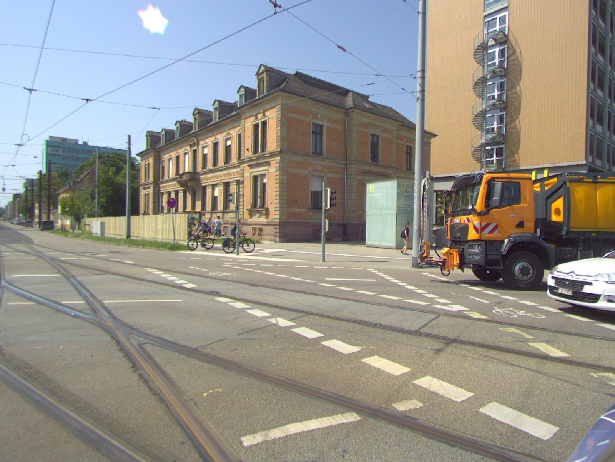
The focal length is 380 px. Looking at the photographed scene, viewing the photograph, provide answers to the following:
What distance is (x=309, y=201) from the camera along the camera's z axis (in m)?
30.1

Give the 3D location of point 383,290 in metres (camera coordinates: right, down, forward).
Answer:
(1.75, 1.33, 8.88)

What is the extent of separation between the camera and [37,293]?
7.82 meters

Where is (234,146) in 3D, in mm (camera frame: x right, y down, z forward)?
(-6826, -7551, 35442)

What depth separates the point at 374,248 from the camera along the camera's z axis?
2284 centimetres

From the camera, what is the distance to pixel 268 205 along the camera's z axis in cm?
2956

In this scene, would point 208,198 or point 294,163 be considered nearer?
point 294,163

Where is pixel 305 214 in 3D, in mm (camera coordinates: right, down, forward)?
(-169, -1251, 29939)

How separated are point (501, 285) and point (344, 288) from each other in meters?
4.63

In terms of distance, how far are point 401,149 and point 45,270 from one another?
107 ft

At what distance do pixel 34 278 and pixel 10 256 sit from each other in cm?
763

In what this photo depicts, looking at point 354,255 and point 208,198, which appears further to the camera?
point 208,198

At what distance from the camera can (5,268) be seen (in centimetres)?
1145

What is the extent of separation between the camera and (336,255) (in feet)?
61.6

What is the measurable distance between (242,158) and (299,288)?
25124 mm

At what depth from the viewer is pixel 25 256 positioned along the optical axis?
15.4m

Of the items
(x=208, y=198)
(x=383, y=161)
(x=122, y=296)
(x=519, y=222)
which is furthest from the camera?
(x=208, y=198)

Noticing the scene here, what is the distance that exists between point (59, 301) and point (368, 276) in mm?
7985

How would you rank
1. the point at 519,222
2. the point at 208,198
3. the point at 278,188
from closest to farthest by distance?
the point at 519,222 → the point at 278,188 → the point at 208,198

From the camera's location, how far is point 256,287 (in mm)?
8710

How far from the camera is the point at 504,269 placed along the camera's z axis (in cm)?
1010

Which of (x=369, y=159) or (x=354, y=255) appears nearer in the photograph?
(x=354, y=255)

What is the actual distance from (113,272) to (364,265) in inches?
358
